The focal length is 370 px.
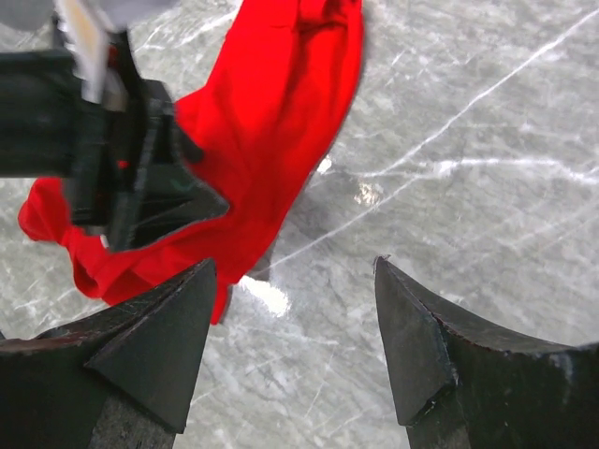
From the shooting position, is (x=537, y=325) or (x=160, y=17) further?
(x=160, y=17)

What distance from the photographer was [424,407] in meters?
0.085

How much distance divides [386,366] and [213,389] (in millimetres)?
157

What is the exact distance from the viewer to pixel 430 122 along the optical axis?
0.306m

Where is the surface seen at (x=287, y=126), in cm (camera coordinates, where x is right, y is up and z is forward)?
(-1.7, 8.4, 32.3)

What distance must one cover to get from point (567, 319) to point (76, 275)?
1.322 ft

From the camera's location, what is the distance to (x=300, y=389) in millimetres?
310

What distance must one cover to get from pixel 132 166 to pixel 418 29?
0.883 ft

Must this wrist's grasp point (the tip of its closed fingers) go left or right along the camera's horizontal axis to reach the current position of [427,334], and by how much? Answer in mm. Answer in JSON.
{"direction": "right", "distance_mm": 32}

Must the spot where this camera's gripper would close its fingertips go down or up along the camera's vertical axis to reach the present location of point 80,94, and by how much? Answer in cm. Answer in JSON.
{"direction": "up", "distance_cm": 7.6}

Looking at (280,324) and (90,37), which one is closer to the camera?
(90,37)

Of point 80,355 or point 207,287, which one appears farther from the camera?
point 207,287

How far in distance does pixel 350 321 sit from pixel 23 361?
0.896 ft

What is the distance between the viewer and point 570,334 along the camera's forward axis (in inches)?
10.21

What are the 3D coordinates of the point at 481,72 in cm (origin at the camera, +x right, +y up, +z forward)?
(14.3, 12.3, 29.9)

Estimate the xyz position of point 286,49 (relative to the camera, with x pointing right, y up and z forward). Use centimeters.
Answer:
(-1.7, 15.0, 31.8)

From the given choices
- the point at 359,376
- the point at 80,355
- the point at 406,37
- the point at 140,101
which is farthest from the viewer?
the point at 406,37

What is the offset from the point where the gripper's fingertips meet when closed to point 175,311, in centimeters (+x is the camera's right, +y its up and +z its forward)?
(-3.2, -0.7, -4.5)

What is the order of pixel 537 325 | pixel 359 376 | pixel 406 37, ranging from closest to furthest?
1. pixel 537 325
2. pixel 359 376
3. pixel 406 37

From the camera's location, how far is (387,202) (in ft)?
1.011

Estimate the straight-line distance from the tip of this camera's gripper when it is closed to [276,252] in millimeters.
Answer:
184

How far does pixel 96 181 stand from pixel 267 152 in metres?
0.160

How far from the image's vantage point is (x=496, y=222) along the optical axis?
282 millimetres

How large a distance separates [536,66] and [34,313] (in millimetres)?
548

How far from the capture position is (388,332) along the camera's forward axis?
0.122m

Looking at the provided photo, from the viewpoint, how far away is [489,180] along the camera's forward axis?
0.287 m

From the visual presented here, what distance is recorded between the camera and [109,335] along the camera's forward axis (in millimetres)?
75
